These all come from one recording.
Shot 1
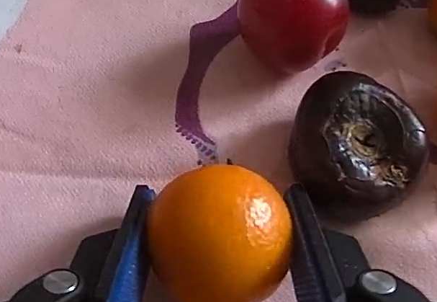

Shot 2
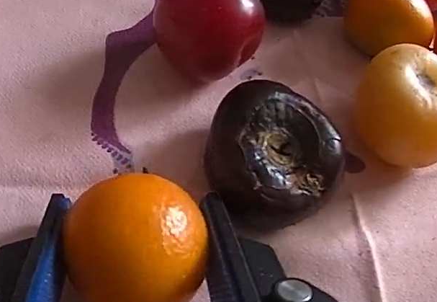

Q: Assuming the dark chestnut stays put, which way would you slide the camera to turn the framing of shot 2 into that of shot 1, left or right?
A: left
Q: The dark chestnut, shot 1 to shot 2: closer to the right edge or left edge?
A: left edge
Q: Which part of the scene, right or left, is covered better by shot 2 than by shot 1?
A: right
